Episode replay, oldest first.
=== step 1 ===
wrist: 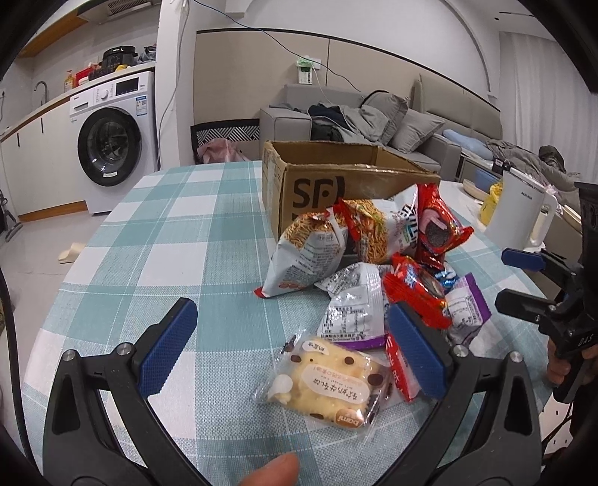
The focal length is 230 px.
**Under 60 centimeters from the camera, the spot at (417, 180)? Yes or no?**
Yes

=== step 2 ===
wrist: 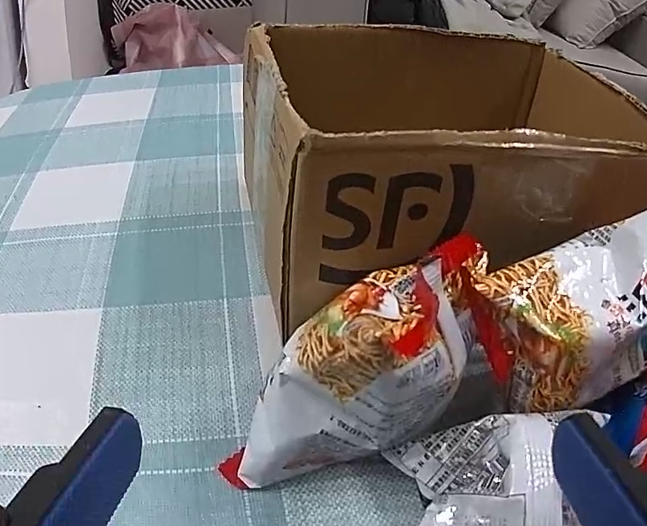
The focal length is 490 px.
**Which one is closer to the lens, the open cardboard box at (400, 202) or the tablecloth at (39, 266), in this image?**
The open cardboard box is closer to the camera.

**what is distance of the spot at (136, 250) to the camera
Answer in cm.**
Somewhere near 28.8 centimeters.

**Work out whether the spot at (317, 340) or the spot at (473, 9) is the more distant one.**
That's the spot at (473, 9).

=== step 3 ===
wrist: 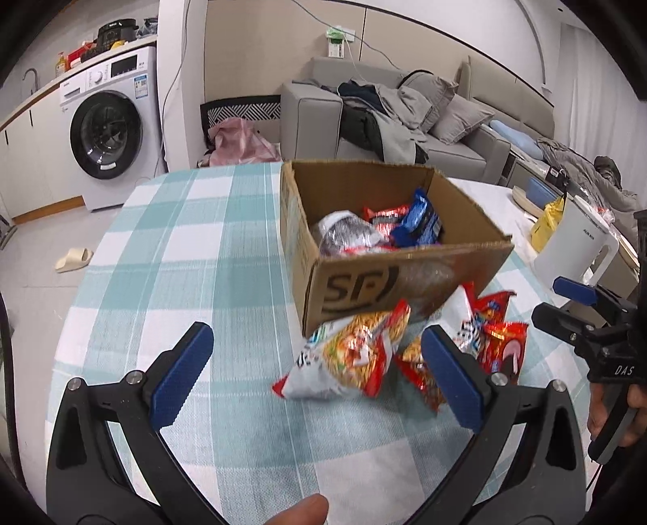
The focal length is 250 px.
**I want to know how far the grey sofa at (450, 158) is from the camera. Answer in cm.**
Around 127.2 centimeters.

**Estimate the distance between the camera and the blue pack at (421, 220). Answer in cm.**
Roughly 30.1 centimeters.

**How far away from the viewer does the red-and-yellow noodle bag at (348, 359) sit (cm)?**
It's roughly 15.6 centimeters from the lens.

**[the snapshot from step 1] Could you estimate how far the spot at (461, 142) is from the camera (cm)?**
It's roughly 165.1 centimeters from the lens.

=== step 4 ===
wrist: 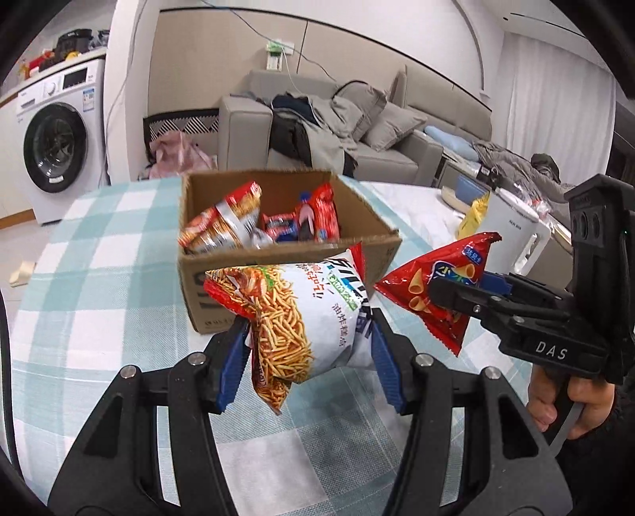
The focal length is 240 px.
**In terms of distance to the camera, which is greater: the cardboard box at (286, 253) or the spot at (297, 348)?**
That would be the cardboard box at (286, 253).

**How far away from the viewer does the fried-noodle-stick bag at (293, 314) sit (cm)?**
Looks like 10.1 centimeters.

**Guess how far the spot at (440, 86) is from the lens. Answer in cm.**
I'd estimate 188.3 centimeters.

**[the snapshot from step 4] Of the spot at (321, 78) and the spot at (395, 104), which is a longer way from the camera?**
The spot at (395, 104) is farther.

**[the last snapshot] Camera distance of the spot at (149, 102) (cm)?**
About 121.8 centimeters from the camera.

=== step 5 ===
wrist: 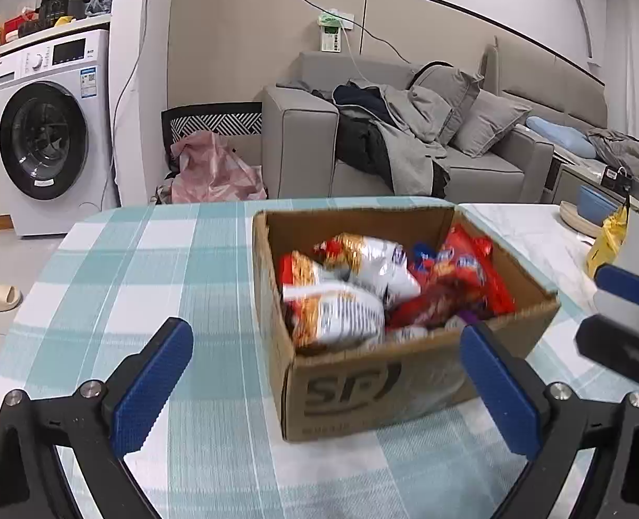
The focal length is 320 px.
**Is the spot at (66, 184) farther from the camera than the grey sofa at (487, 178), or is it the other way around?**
The grey sofa at (487, 178) is more distant.

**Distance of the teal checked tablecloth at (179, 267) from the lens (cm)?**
Its depth is about 40.7 centimeters.

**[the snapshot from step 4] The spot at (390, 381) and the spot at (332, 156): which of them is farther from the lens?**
I'd go with the spot at (332, 156).

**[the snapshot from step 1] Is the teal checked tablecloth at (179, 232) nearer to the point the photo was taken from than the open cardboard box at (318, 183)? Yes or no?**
No

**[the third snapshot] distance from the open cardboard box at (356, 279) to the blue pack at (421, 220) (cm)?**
Around 16.9 centimeters.

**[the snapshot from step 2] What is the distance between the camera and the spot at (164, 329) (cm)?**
About 24.1 centimeters.

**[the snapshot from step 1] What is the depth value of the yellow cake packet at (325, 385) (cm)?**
It's roughly 12.5 centimeters from the lens.

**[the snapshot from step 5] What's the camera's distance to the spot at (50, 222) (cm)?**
118.5 centimeters or so.

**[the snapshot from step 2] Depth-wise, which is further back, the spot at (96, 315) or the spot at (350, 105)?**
The spot at (350, 105) is more distant.

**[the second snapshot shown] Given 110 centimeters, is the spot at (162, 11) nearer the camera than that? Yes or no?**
No

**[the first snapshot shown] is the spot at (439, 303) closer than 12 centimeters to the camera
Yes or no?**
No

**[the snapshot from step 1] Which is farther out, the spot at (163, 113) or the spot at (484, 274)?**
The spot at (163, 113) lies farther out.

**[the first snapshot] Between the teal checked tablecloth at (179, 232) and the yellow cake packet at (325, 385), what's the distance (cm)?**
It comes to 30.3 centimeters.

